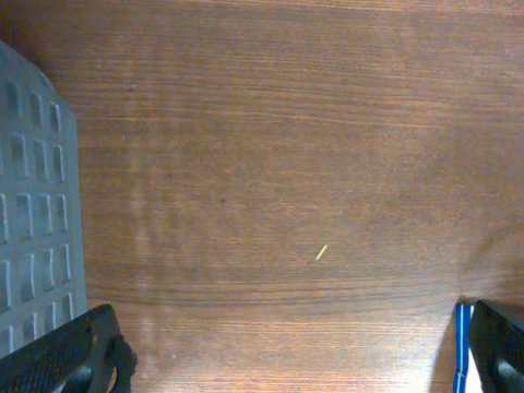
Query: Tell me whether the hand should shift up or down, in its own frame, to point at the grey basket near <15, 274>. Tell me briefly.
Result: The gripper should go down.
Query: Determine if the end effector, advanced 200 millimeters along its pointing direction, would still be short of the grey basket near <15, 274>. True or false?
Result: False
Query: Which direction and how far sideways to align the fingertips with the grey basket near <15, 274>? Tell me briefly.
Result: Should be 173 millimeters left.
